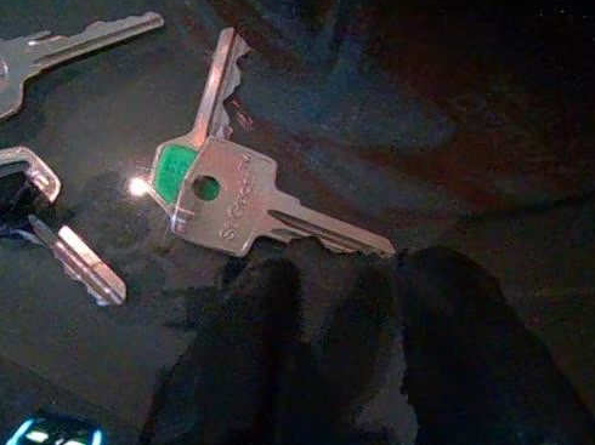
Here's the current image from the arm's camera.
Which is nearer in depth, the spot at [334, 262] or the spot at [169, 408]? the spot at [169, 408]
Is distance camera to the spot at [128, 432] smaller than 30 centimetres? yes
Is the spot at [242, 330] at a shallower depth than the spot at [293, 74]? yes
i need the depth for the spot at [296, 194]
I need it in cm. 13.0 centimetres
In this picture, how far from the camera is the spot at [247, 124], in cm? 13.9 centimetres
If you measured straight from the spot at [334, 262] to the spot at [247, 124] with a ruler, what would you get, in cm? 4.6 centimetres
